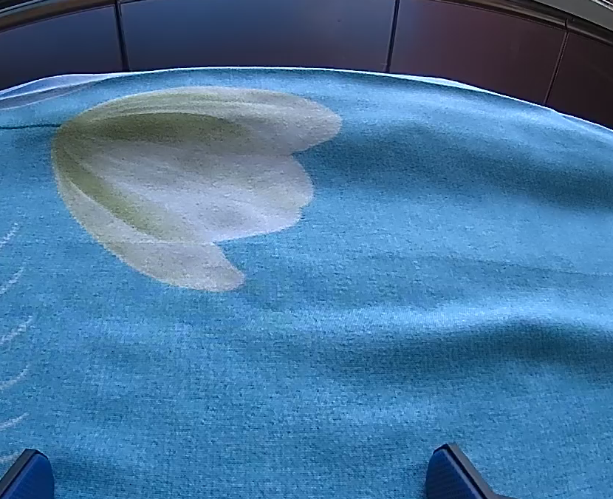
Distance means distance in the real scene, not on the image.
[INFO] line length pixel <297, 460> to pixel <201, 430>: 0.03 meters.
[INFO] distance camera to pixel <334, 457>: 0.11 meters.
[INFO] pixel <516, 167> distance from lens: 0.21 meters.
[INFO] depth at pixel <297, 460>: 0.11 meters.
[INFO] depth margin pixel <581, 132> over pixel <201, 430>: 0.13 meters.
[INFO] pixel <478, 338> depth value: 0.14 meters.
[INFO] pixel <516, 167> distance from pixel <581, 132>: 0.08 meters.
